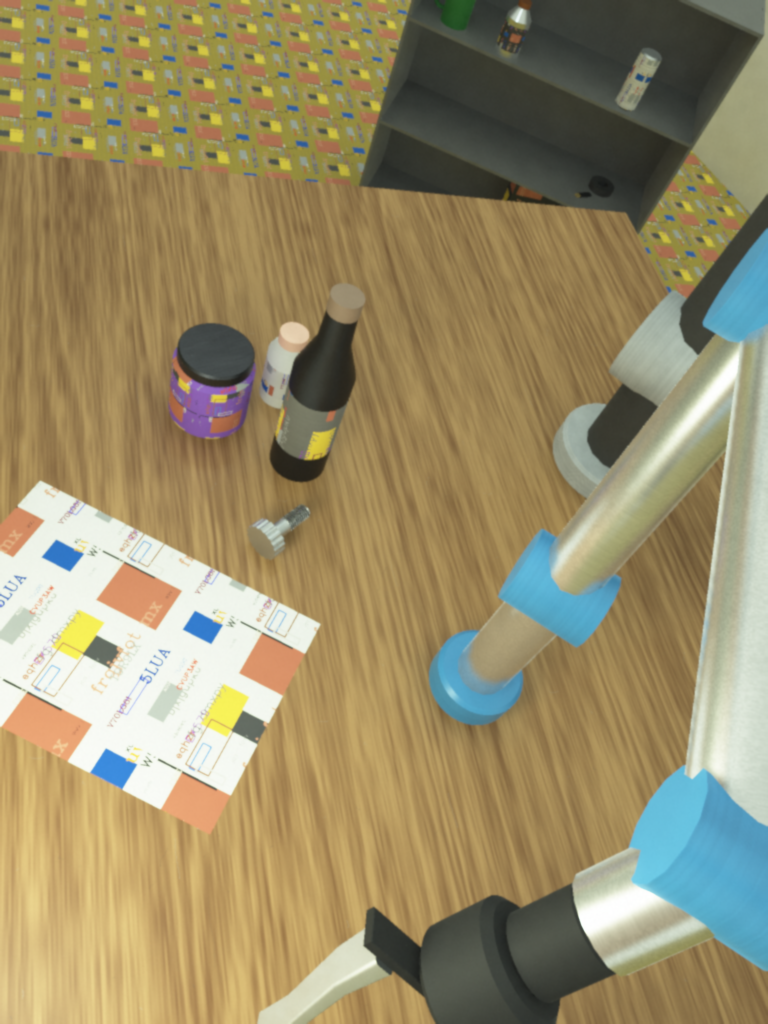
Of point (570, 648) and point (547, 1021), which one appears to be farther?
point (570, 648)

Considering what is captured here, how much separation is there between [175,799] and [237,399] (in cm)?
37.6

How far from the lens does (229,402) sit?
32.24 inches

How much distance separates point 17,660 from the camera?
2.262 feet

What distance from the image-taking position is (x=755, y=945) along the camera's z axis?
36.2cm

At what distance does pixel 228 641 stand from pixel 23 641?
0.17 metres

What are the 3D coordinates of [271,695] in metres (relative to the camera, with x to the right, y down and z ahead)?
(-0.099, 0.161, 0.732)

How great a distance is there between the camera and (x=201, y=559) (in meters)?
0.79

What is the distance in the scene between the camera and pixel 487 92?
2.38 m

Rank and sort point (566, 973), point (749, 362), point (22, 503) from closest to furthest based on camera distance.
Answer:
1. point (566, 973)
2. point (749, 362)
3. point (22, 503)

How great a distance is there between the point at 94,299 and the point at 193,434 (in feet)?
0.70

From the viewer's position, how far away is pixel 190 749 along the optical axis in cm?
68.8

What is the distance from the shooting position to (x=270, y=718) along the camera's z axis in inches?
28.35

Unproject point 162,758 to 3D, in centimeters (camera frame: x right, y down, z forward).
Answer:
(-18.0, 20.1, 67.8)

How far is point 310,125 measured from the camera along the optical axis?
265.4 cm

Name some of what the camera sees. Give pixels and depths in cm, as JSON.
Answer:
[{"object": "bottle", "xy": [281, 362], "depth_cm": 85.8}]

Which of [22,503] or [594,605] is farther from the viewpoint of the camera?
[22,503]

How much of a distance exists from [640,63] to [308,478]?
167.5 centimetres
